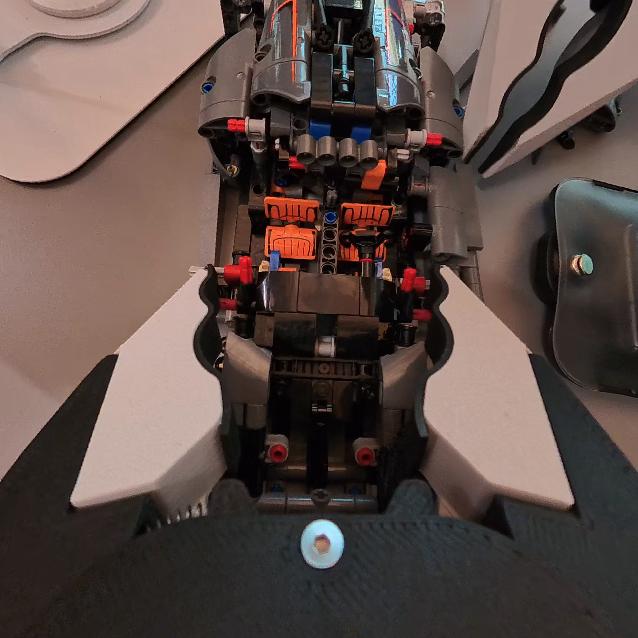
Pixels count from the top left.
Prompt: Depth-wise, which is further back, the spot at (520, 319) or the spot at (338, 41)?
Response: The spot at (520, 319)

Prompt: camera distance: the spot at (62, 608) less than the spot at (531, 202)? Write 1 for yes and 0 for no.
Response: 1

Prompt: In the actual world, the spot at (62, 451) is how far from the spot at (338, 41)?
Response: 6.9 inches

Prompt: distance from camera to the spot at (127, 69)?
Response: 7.5 inches

